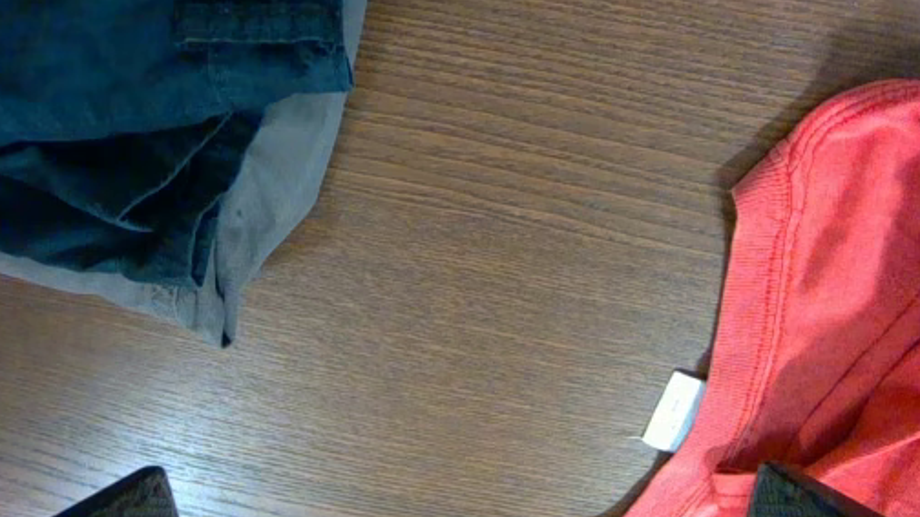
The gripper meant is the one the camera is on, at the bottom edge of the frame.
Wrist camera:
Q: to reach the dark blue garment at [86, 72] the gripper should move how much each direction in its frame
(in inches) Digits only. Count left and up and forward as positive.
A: [+4.3, +2.1, +4.3]
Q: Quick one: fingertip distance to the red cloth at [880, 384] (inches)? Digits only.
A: 7.9
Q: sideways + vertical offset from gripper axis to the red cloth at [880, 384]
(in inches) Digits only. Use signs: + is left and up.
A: [-6.1, -2.3]
